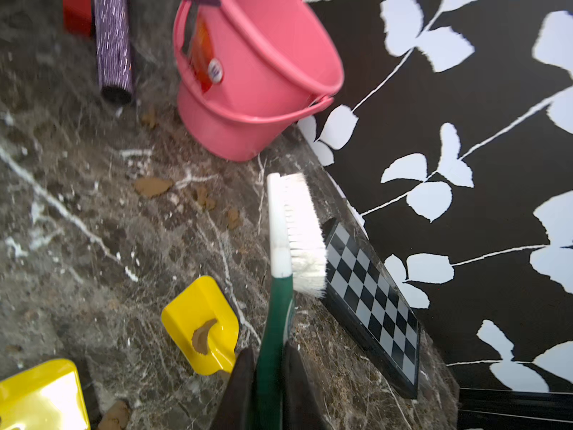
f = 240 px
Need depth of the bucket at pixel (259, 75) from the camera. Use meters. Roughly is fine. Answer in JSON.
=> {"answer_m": 0.26}
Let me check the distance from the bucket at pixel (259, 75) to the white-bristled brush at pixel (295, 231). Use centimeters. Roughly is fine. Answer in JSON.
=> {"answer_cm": 20}
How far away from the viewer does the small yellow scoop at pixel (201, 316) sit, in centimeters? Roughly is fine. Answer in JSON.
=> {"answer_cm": 26}
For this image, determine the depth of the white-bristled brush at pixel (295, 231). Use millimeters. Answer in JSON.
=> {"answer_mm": 127}
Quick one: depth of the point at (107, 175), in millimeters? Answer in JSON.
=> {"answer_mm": 259}
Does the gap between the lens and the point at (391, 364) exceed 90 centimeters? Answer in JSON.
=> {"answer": false}
